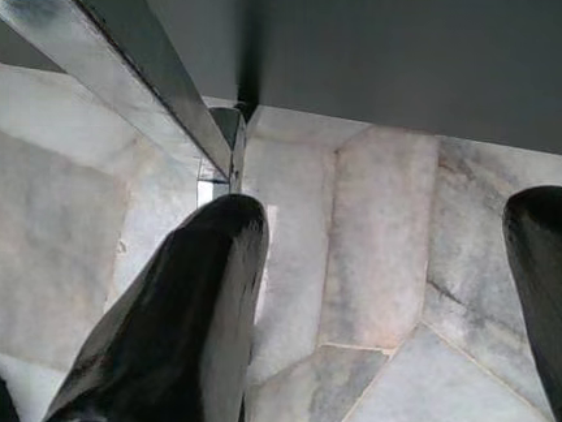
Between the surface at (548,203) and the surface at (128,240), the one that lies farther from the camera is the surface at (128,240).
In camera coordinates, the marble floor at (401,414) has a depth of sixty-five centimetres.
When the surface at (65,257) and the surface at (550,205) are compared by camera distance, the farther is the surface at (65,257).
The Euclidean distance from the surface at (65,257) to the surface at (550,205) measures sixty-eight centimetres.
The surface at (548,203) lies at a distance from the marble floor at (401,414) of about sixty-three centimetres.
